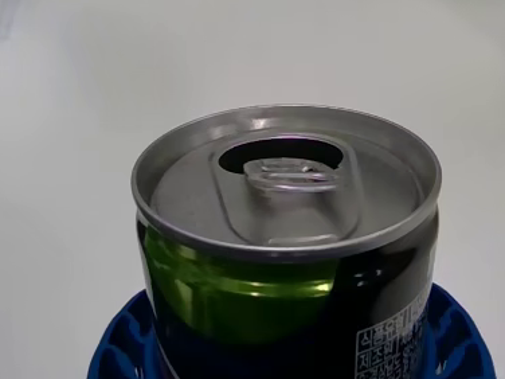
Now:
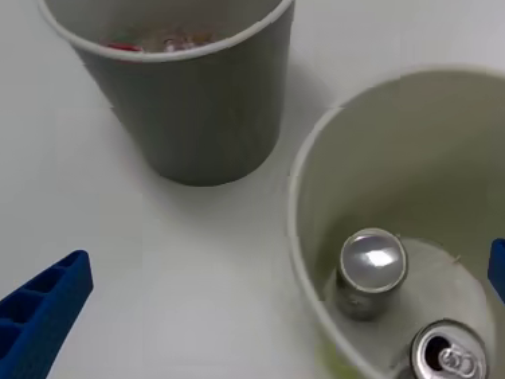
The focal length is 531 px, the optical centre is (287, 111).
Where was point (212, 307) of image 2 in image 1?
[435, 47]
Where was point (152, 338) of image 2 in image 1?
[362, 65]
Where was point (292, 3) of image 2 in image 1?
out of view
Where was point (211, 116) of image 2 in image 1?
out of view
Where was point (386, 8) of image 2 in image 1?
out of view
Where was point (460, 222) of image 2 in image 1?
out of view
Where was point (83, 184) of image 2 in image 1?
out of view
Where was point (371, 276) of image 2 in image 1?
out of view
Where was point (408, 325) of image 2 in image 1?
out of view
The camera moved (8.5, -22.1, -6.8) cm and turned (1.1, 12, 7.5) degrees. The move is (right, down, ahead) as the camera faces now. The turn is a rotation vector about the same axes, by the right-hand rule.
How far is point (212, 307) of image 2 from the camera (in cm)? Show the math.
In image 1: (435, 47)
Lens distortion: small
Without the rotation = (435, 47) rotated by (-1.1, -12, -7.5) degrees = (312, 48)
Parallax in y = 48 - 307 = -259 px
Pixels from centre = 48 - 111 = -63 px
Depth = (focal length · move down - pixels from centre · move ahead) / parallax = (531 · (-22.1) - (-63) · (-6.8)) / (-259) = (-11735.1 - 428.4) / (-259) = -12163.5 / (-259) = 47.0 cm
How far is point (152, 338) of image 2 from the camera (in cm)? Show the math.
In image 1: (362, 65)
Lens distortion: small
Without the rotation = (362, 65) rotated by (-1.1, -12, -7.5) degrees = (245, 73)
Parallax in y = 73 - 338 = -265 px
Pixels from centre = 73 - 111 = -38 px
Depth = (focal length · move down - pixels from centre · move ahead) / parallax = (531 · (-22.1) - (-38) · (-6.8)) / (-265) = (-11735.1 - 258.4) / (-265) = -11993.5 / (-265) = 45.3 cm
